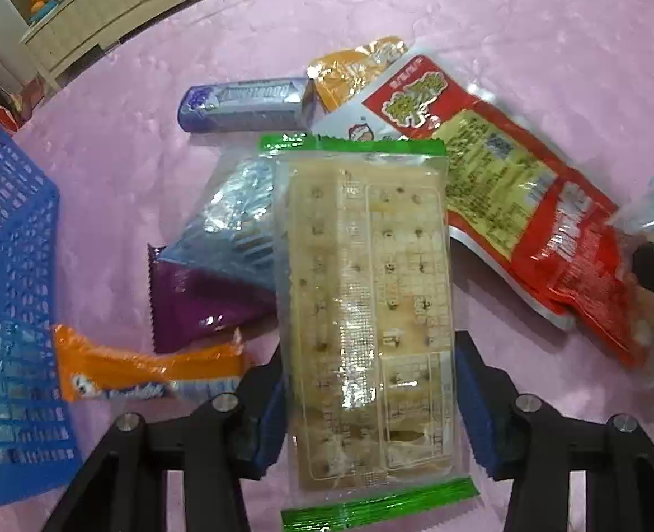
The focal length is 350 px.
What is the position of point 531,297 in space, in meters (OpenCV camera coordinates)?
(0.074, 0.012, 0.109)

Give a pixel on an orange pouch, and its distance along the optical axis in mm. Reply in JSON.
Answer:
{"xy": [353, 68], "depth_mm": 154}

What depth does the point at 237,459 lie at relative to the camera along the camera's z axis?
0.064 m

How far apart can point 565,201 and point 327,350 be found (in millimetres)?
115

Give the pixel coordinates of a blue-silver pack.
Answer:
[233,230]

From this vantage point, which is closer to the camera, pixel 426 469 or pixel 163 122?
pixel 426 469

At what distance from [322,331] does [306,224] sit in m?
0.029

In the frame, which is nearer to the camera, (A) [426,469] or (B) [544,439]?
(B) [544,439]

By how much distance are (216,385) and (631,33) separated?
369mm

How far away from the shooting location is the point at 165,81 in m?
0.191

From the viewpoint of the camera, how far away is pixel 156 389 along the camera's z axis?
0.401 feet

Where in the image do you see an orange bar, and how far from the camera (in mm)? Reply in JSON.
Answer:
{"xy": [146, 370], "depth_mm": 123}

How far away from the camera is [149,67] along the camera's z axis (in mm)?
203

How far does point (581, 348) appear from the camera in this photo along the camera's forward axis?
103 mm

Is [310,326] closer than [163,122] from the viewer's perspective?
Yes

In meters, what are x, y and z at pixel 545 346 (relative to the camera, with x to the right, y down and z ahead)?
(0.080, 0.032, 0.107)

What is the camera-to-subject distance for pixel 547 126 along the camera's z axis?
0.134m

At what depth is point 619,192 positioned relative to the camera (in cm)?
11.8

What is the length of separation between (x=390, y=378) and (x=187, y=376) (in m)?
0.078

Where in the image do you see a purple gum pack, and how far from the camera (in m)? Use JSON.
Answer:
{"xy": [246, 104], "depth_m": 0.141}

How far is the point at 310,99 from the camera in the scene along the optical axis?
0.479ft
